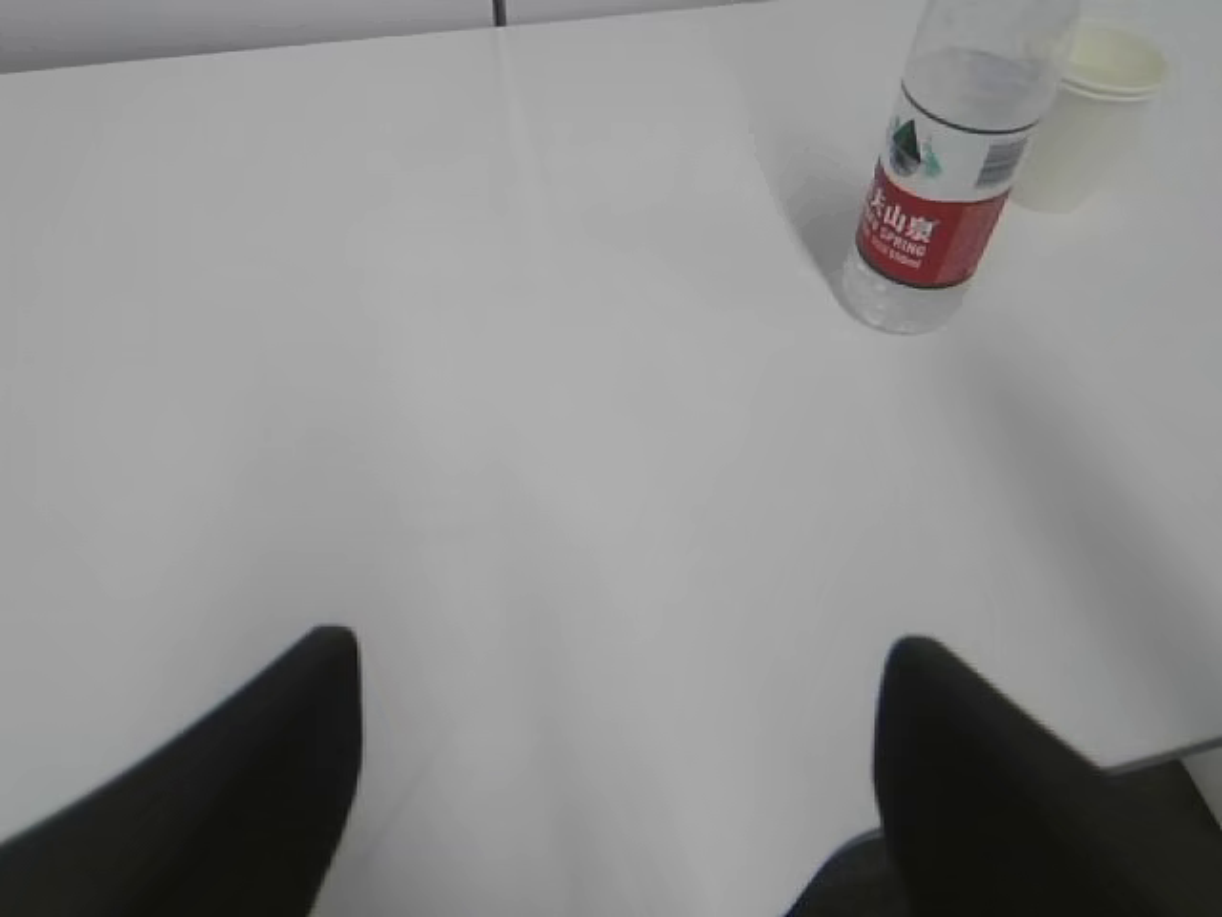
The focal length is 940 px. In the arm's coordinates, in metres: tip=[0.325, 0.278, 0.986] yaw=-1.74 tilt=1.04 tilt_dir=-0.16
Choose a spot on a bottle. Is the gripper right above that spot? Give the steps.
Bottle: at (986, 58)
Going straight down, the gripper lands: below the image
Offset right in the image: about 0.140 m
Offset up in the image: about 0.288 m
Image right, in the arm's axes = (cos(yaw), sin(yaw)) = (cos(-1.74), sin(-1.74)) = (-0.168, -0.986)
Image up, in the arm's axes = (-sin(yaw), cos(yaw)) = (0.986, -0.168)
Move = offset right * image right + offset up * image up = 0.140 * (-0.168, -0.986) + 0.288 * (0.986, -0.168) = (0.260, -0.186) m
Goal = tip + move = (0.325, 0.278) + (0.260, -0.186) = (0.585, 0.092) m
Distance to move = sqrt(0.260^2 + (-0.186)^2) = 0.320 m
Lined up (within 0.02 m)? 0.320 >= 0.02, so no
